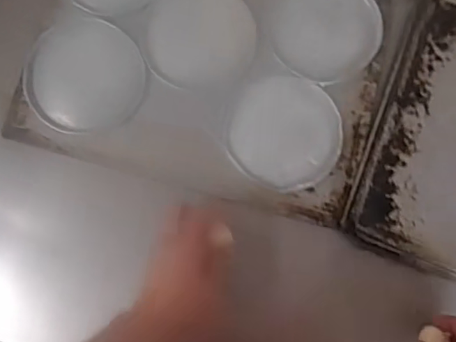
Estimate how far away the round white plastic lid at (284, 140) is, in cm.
64.4
